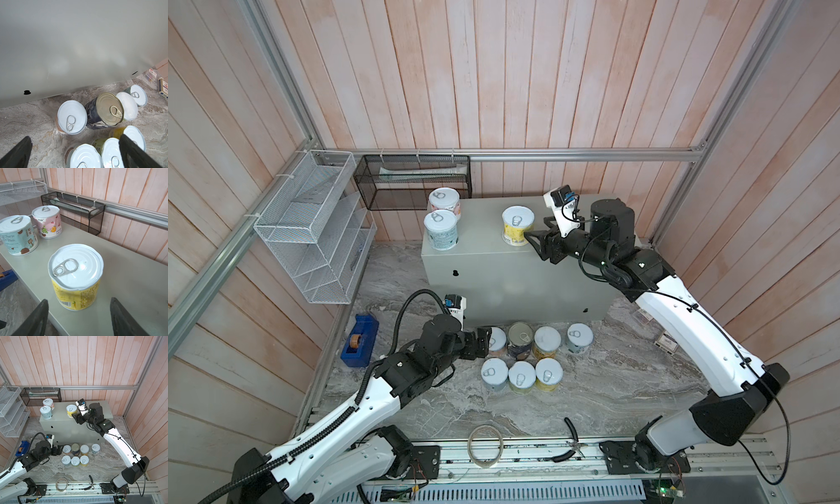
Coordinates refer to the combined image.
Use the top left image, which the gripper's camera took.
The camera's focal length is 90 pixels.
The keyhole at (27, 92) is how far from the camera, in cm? 21.2 cm
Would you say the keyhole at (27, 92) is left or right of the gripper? left
